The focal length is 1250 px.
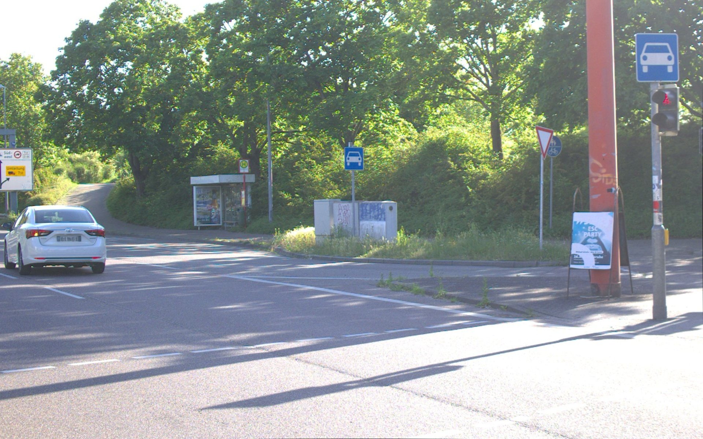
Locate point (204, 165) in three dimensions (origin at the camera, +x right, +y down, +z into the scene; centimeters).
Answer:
(-752, -254, 6502)

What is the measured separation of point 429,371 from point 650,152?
28.4 meters

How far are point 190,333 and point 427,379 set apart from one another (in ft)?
14.3

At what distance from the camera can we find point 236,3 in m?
56.0

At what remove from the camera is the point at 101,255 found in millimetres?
25525

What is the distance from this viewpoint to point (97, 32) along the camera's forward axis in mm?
65522

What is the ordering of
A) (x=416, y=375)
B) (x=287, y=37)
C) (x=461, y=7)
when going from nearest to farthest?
(x=416, y=375)
(x=461, y=7)
(x=287, y=37)

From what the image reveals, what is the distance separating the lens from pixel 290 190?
174 ft

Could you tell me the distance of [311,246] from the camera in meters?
34.0

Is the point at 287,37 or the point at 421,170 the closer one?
the point at 421,170

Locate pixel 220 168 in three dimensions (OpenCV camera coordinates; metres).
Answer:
(-6.40, -2.28, 62.40)

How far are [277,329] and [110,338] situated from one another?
6.42ft

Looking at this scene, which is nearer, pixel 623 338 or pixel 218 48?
pixel 623 338

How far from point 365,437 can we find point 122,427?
1.70 m

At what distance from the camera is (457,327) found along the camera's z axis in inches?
581

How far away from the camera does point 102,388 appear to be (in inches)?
395

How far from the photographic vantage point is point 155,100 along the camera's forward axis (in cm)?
6226

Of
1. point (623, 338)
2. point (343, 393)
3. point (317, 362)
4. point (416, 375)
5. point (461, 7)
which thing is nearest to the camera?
point (343, 393)

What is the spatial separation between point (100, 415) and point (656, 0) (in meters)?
24.4

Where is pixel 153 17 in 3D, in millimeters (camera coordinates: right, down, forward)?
(-10280, -10375, 66120)

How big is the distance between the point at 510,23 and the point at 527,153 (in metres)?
4.12

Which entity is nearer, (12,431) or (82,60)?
(12,431)

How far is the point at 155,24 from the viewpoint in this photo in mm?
63016
